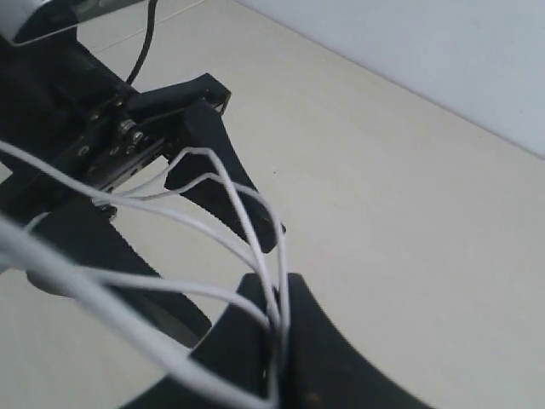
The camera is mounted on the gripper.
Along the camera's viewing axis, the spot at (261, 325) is 89 millimetres out.
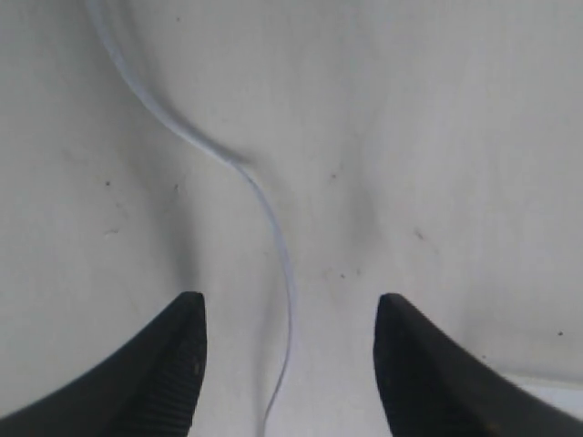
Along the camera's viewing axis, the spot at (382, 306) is 112 millimetres out.
